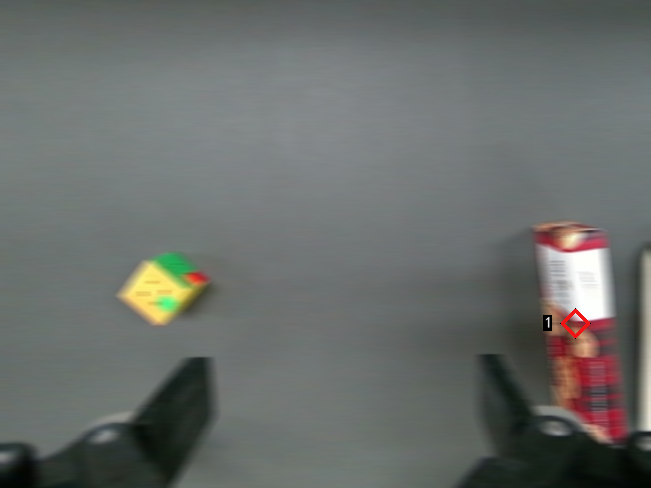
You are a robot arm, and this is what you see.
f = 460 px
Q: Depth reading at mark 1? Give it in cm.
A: That's 47.3 centimetres.
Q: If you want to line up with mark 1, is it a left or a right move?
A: Should be right.
